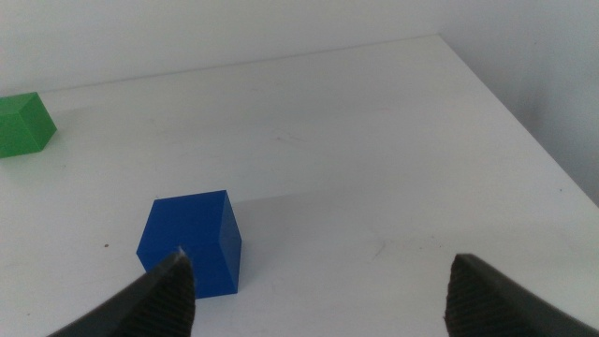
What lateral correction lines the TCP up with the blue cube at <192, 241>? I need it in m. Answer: left 0.069 metres
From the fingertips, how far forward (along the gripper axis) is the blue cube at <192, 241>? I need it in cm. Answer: about 11.9 centimetres
